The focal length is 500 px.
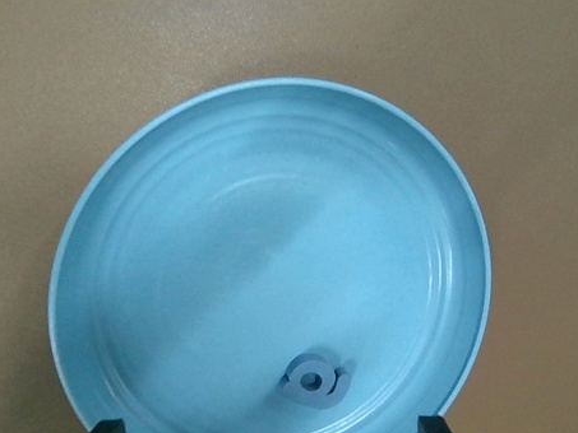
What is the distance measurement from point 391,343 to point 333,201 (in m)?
0.080

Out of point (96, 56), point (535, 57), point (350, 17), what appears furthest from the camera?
point (535, 57)

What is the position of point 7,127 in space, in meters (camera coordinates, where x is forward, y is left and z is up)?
(0.202, 0.113, 0.035)

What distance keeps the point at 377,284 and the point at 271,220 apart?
0.206ft

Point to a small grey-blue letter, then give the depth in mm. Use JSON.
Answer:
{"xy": [317, 381], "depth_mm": 240}

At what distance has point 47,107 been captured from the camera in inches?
8.06

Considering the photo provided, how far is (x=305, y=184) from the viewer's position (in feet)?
0.750

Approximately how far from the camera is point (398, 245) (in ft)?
0.792

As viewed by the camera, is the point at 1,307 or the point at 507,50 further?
the point at 507,50

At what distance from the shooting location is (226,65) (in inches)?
8.58

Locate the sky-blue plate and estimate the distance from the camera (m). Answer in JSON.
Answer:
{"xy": [151, 243], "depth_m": 0.217}

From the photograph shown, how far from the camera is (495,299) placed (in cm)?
26.7

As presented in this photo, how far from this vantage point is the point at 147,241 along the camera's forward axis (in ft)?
0.708

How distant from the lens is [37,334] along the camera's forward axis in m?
0.215

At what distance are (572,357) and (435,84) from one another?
0.184m

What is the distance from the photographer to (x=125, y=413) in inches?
8.44

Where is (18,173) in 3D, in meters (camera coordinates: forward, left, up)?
(0.205, 0.110, 0.017)

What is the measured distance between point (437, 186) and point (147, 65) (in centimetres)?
13.8

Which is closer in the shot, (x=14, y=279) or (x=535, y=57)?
(x=14, y=279)
